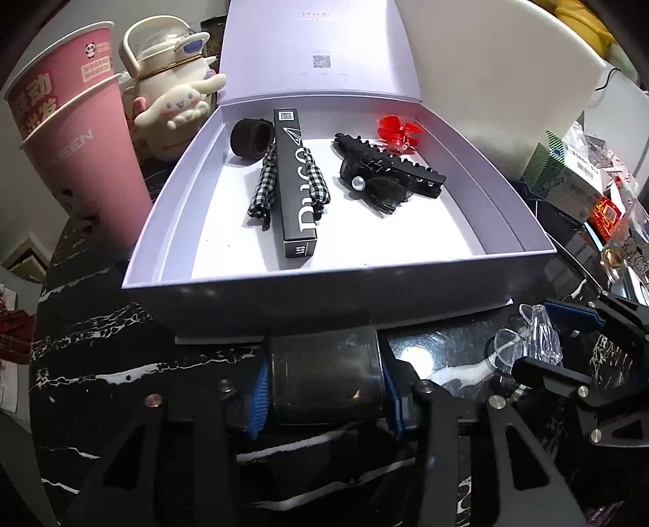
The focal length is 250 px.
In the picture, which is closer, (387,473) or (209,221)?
(387,473)

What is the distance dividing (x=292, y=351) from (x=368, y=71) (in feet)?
0.922

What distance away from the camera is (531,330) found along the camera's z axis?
0.131 metres

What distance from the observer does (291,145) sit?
0.150m

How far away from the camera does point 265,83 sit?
19.7cm

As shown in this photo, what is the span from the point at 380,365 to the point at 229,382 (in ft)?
0.189

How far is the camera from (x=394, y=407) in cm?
7.3

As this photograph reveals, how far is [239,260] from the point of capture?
155 millimetres

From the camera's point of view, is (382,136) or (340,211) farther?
(382,136)

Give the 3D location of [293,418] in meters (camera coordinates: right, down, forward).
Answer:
(-0.011, 0.056, 0.085)

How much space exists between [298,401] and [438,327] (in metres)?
0.093

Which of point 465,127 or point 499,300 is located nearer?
point 499,300

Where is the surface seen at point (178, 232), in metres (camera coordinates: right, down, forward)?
(-0.087, -0.025, 0.130)

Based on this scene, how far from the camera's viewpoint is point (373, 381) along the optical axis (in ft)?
0.288

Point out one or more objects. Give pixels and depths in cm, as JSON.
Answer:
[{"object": "dark cylinder", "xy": [325, 373], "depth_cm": 8.9}]

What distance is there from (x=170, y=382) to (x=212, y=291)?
7.5 centimetres

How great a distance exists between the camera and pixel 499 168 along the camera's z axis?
23.2 centimetres

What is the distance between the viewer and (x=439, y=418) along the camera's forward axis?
60 mm
